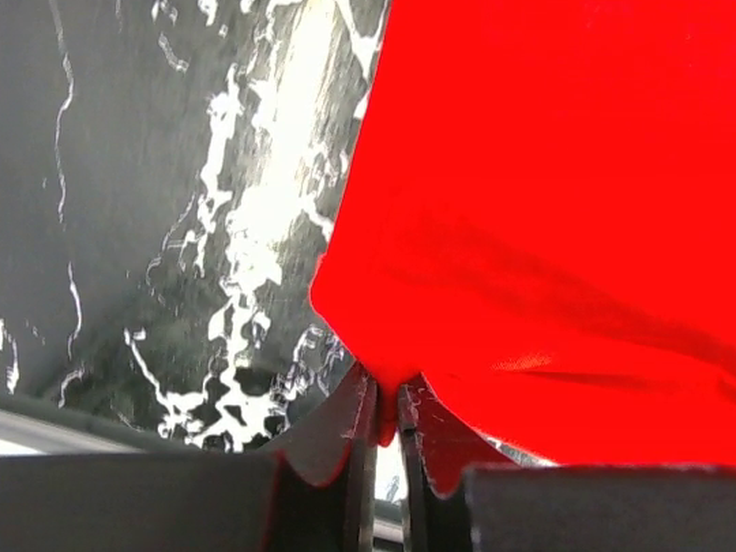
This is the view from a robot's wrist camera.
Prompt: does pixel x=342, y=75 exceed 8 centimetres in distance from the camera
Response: yes

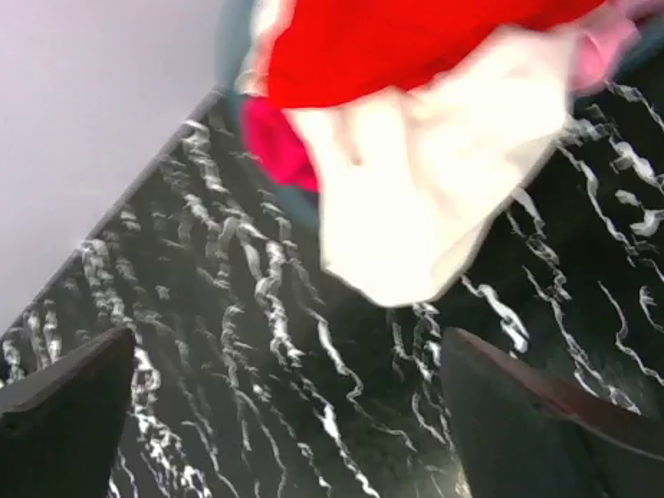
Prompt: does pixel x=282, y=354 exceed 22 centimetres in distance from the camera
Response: yes

